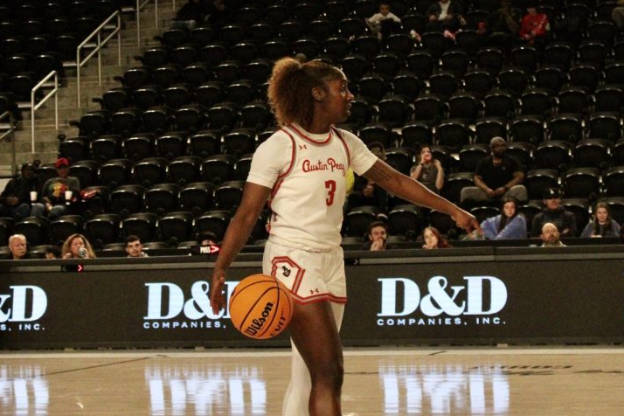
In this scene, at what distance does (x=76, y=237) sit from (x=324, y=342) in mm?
10103

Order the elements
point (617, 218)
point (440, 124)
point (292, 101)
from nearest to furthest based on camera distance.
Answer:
point (292, 101)
point (617, 218)
point (440, 124)

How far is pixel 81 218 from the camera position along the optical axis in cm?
1725

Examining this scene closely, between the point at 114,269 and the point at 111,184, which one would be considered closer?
the point at 114,269

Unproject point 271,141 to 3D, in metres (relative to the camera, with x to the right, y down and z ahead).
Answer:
(-0.16, -0.27, 5.07)

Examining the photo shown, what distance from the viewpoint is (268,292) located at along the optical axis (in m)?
4.82

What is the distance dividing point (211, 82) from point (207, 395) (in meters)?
11.8

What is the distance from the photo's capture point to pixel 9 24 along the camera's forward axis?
2425 centimetres

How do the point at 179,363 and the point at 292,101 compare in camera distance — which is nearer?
the point at 292,101

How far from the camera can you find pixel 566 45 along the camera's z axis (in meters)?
18.8

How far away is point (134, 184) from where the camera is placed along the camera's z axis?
1810 centimetres

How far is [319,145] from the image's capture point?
5123mm

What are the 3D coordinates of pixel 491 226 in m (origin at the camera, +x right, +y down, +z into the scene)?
(2.05, 0.21, 14.40)

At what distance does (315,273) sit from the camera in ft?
16.2

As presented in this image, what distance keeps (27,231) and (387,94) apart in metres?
5.54

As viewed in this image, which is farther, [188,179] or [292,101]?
[188,179]

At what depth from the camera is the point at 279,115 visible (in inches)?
203

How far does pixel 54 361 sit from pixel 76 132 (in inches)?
360

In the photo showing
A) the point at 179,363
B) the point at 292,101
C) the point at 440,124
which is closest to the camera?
the point at 292,101

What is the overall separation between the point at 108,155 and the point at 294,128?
576 inches

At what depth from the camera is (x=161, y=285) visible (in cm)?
1387

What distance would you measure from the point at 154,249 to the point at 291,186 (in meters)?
10.6

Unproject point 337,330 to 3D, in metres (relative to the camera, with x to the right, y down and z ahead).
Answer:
(0.10, 0.49, 5.08)
